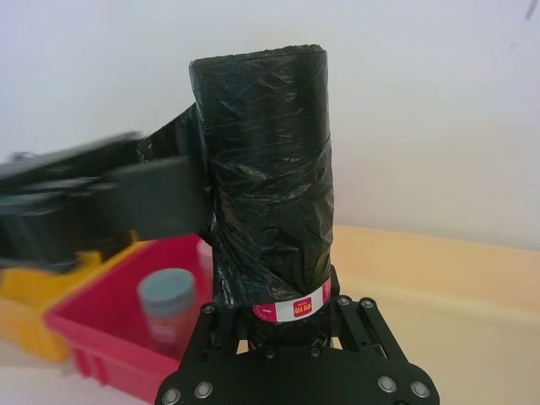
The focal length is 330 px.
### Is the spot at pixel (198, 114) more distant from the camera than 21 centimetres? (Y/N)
N

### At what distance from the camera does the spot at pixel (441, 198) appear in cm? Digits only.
42.6

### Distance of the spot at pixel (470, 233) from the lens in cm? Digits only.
42.6

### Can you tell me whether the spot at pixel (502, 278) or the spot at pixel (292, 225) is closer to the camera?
spot at pixel (292, 225)

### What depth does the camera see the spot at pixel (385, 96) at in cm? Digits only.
41.0

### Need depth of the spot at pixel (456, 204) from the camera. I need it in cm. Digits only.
42.1

